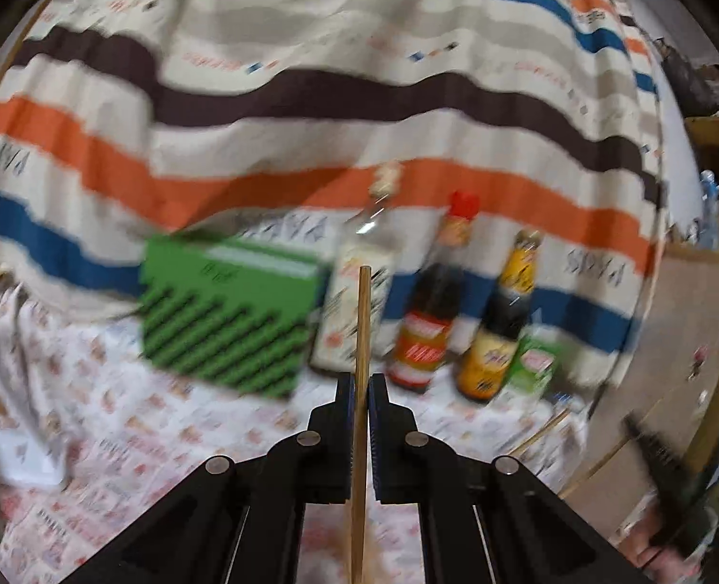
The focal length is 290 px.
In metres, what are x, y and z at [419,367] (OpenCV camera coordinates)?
(0.075, 0.092, 0.348)

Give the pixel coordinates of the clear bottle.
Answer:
(344, 305)

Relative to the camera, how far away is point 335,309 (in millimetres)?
319

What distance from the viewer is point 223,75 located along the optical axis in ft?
0.903

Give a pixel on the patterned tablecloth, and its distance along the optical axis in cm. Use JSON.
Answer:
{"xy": [134, 445], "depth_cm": 26.5}

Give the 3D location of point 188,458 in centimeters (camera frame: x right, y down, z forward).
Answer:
(-22.6, 21.6, 29.3)

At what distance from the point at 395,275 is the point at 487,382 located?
19.0cm

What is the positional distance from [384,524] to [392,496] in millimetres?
320

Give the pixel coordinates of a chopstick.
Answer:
(361, 349)

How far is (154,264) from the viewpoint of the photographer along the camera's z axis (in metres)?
0.225

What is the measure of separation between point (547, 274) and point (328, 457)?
431mm

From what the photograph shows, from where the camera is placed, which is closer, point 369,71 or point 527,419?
point 369,71

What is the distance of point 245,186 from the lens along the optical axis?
305mm

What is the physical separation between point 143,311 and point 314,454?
0.849ft

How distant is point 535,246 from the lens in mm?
335

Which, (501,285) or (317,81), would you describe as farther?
(501,285)

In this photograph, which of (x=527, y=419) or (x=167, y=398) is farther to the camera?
(x=527, y=419)

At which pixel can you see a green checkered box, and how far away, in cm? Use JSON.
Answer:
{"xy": [229, 316], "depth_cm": 24.8}

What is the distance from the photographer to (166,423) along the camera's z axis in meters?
0.285

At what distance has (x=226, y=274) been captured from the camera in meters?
0.239

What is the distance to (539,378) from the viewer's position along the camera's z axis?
0.362 m
